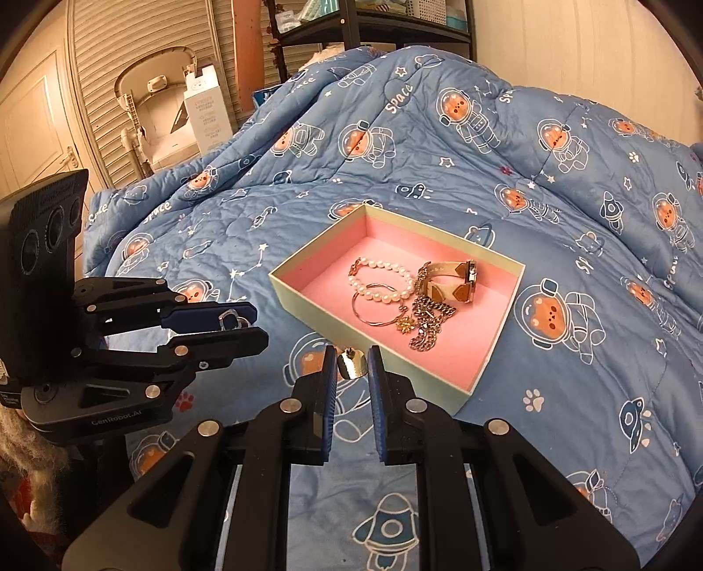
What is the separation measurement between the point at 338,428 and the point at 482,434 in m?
0.144

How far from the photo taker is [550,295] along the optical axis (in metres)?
0.230

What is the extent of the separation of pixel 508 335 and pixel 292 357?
0.199 metres

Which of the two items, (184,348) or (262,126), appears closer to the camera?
(184,348)

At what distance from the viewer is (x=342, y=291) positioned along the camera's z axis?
11.12 inches

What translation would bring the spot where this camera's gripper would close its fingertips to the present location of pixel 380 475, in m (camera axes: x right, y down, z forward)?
(0.020, 0.097, 0.023)

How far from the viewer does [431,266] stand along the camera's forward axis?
0.907 feet

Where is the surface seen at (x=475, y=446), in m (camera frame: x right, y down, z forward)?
(0.036, 0.047, 0.062)

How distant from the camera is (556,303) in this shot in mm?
223

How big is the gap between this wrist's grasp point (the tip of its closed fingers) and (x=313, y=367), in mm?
106

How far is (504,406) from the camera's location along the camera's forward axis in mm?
172

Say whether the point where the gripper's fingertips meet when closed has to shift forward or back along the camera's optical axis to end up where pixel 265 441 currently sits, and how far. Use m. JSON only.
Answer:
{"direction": "back", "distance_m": 0.067}

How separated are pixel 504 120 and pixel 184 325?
52.4 cm

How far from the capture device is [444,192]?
397 millimetres

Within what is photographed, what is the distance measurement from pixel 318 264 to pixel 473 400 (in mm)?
205

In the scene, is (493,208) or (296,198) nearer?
(493,208)

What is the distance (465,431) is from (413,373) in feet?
0.349

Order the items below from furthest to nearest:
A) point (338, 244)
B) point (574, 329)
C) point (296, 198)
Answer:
point (296, 198) → point (338, 244) → point (574, 329)

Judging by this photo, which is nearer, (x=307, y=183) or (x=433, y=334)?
(x=433, y=334)

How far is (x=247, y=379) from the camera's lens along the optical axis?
0.216 meters

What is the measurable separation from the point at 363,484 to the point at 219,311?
0.491 ft

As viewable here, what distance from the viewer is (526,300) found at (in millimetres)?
236

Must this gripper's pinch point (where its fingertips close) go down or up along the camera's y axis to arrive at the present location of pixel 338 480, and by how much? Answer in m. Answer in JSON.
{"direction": "down", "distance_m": 0.101}

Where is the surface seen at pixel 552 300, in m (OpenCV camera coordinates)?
(0.212, 0.018, 0.226)

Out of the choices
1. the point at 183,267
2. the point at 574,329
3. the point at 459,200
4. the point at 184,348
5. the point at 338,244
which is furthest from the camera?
the point at 459,200

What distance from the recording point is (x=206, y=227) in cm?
40.6

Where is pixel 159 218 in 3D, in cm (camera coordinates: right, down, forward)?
(-37.9, -12.9, 42.7)
